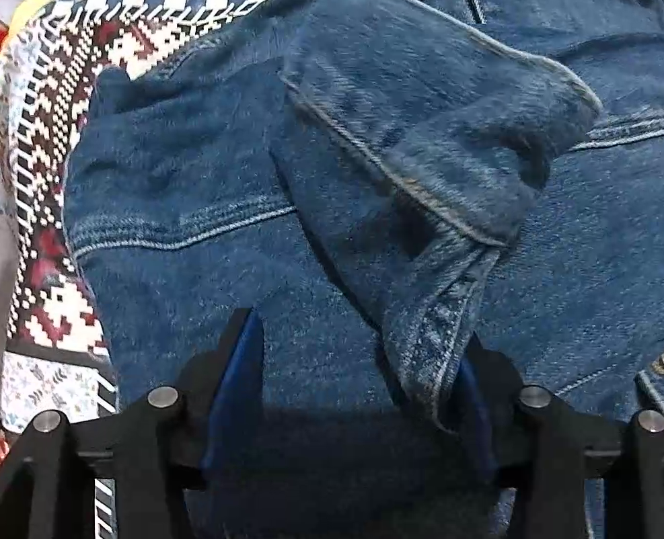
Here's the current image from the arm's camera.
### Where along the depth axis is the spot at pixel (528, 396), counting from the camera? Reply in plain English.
Looks like 7.7 centimetres.

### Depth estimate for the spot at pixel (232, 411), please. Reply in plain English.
Maybe 8.9 centimetres.

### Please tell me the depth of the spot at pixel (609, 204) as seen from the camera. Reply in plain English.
Estimated at 13.4 centimetres.

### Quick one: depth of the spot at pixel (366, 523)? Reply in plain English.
Maybe 11.0 centimetres.

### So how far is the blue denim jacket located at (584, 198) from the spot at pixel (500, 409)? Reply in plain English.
~10.1 centimetres

